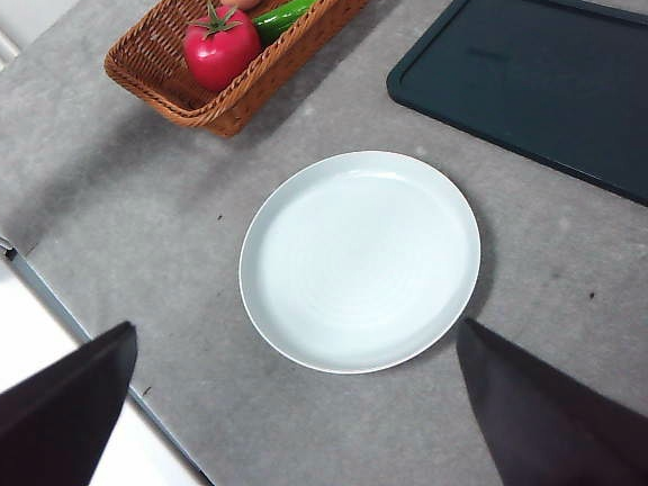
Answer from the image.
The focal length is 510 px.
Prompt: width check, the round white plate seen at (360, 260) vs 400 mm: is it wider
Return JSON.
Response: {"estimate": false}

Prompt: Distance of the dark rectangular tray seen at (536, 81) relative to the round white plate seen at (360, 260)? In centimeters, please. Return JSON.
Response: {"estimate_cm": 21.2}

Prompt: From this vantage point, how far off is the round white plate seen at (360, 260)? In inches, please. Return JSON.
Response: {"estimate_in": 15.6}

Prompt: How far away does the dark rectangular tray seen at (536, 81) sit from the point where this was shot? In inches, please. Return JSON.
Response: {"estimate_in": 16.8}

